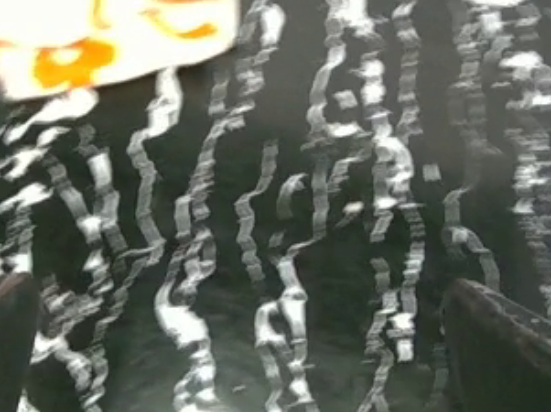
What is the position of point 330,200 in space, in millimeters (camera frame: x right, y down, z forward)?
(31, -3, 415)

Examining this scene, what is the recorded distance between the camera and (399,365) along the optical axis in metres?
0.40

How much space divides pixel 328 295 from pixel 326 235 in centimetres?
3.4

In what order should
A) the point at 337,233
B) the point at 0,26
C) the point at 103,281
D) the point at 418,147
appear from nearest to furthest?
the point at 0,26 < the point at 103,281 < the point at 337,233 < the point at 418,147

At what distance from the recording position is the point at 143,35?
0.38 m

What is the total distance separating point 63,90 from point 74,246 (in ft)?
0.28

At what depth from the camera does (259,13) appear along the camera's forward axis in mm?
432

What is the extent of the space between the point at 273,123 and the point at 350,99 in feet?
0.18

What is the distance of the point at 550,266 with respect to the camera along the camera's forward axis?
45.2 centimetres

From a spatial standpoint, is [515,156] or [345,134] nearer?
[345,134]

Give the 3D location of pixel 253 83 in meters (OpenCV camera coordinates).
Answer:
(-0.013, -0.072, 0.419)

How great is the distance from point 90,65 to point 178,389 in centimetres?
17.4

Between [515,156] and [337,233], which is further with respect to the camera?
[515,156]

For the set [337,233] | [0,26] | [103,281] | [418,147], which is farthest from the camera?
[418,147]

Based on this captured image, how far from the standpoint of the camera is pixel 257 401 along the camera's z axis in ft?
1.22

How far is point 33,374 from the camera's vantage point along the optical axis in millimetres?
341

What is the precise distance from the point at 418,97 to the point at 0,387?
1.207ft

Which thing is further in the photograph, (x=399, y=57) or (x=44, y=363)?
(x=399, y=57)

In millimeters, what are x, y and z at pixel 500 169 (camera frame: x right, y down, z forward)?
(143, -23, 459)

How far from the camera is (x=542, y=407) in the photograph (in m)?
0.10

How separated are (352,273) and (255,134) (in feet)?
0.32

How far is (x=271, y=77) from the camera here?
0.42 m

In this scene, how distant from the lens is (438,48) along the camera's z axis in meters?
0.47
